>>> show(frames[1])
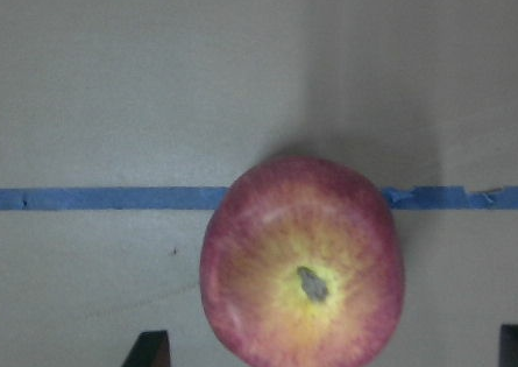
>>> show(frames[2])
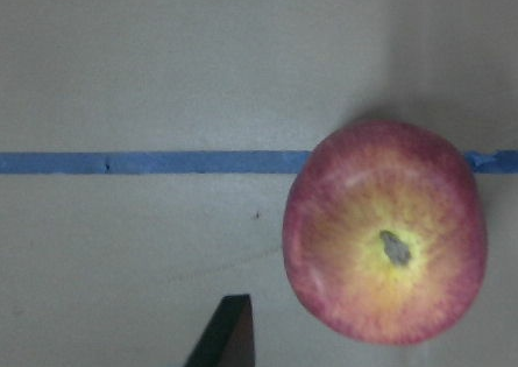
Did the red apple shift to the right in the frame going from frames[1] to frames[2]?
yes
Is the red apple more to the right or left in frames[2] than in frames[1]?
right
